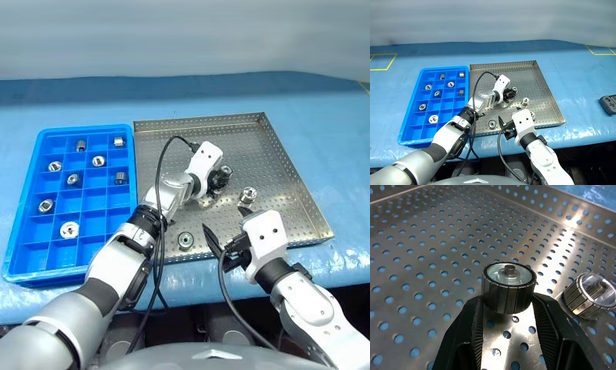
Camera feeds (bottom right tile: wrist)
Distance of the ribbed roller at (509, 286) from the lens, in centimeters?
9.8 cm
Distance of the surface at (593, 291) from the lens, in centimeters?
13.7 cm
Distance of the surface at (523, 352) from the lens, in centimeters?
11.4 cm
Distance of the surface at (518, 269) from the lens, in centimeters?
12.7 cm
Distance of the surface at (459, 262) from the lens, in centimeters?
16.0 cm
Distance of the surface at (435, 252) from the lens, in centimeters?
16.3 cm
